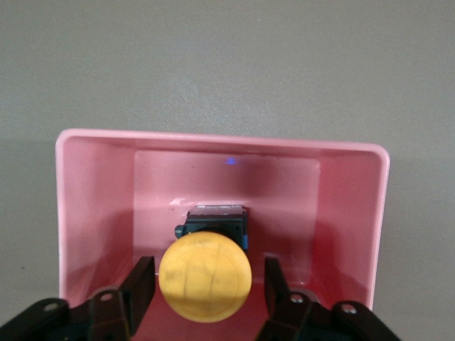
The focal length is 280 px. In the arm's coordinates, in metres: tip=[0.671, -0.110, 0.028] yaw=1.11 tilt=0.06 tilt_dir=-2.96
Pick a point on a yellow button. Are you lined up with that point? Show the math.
Yellow button: pixel (204, 276)
Spot straight below the gripper: (211, 271)
Error right in the image ≈ 0.003 m
Error up in the image ≈ 0.021 m
Image right, in the arm's axes = (cos(yaw), sin(yaw)) = (cos(1.11), sin(1.11)) = (0.445, 0.896)
Image up, in the arm's axes = (-sin(yaw), cos(yaw)) = (-0.896, 0.445)
Move = error right × image right + error up × image up = 0.003 × (0.445, 0.896) + 0.021 × (-0.896, 0.445) = (-0.017, 0.012) m
Goal = tip + move = (0.671, -0.110) + (-0.017, 0.012) = (0.654, -0.098) m
Distance to move = √((-0.017)² + 0.012²) = 0.021 m
Lined up (within 0.02 m)? 0.021 ≥ 0.02, so no
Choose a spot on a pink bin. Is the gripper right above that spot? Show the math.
Pink bin: pixel (311, 195)
Spot straight below the gripper: (211, 271)
Error right in the image ≈ 0.067 m
Error up in the image ≈ 0.041 m
Image right, in the arm's axes = (cos(yaw), sin(yaw)) = (cos(1.11), sin(1.11)) = (0.445, 0.896)
Image up, in the arm's axes = (-sin(yaw), cos(yaw)) = (-0.896, 0.445)
Move = error right × image right + error up × image up = 0.067 × (0.445, 0.896) + 0.041 × (-0.896, 0.445) = (-0.007, 0.078) m
Goal = tip + move = (0.671, -0.110) + (-0.007, 0.078) = (0.664, -0.032) m
Distance to move = √((-0.007)² + 0.078²) = 0.078 m
Lined up (within 0.02 m)? 0.078 ≥ 0.02, so no
